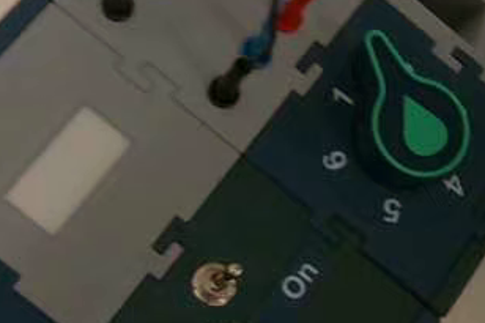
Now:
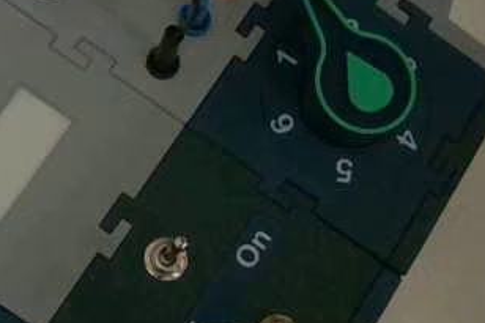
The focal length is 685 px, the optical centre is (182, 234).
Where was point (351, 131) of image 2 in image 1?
[403, 172]
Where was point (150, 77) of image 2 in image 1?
[210, 106]
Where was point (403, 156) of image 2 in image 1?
[450, 201]
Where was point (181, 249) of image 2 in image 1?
[233, 276]
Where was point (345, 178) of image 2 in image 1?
[392, 218]
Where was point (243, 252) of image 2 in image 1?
[289, 283]
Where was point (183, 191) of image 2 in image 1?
[235, 219]
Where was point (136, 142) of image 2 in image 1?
[192, 167]
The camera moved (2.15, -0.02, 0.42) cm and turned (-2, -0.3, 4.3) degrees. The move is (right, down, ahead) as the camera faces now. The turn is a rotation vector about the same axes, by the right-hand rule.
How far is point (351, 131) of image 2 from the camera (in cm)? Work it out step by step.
Same point in image 1: (403, 172)
Lens distortion: small
Corrected for the turn = (403, 172) rotated by (2, 0.3, -4.3) degrees = (402, 131)
Parallax in x = 402 - 351 = 51 px
Pixels from centre = 402 - 182 = 220 px
Depth = (focal length * move right - pixels from centre * move ahead) / parallax = (685 * 2.15 - 220 * 0.42) / 51 = (1472.75 - 92.4) / 51 = 1380.35 / 51 = 27.1 cm
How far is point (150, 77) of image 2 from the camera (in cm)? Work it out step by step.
Same point in image 1: (210, 106)
Lens distortion: small
Corrected for the turn = (210, 106) rotated by (2, 0.3, -4.3) degrees = (203, 79)
Parallax in x = 203 - 150 = 53 px
Pixels from centre = 203 - 182 = 21 px
Depth = (focal length * move right - pixels from centre * move ahead) / parallax = (685 * 2.15 - 21 * 0.42) / 53 = (1472.75 - 8.82) / 53 = 1463.93 / 53 = 27.6 cm
